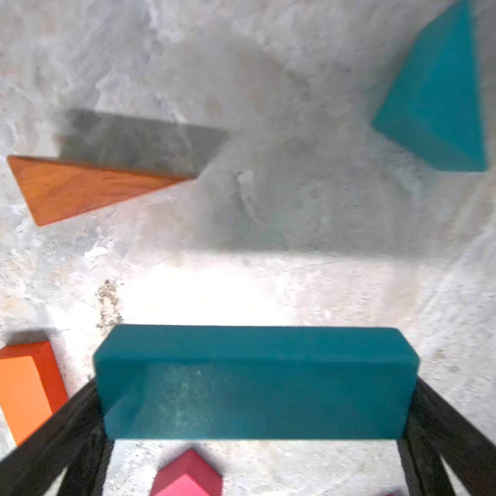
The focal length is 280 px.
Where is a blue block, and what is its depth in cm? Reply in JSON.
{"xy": [194, 381], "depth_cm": 7.6}
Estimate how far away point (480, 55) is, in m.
0.13
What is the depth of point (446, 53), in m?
0.10
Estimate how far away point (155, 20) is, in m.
0.12
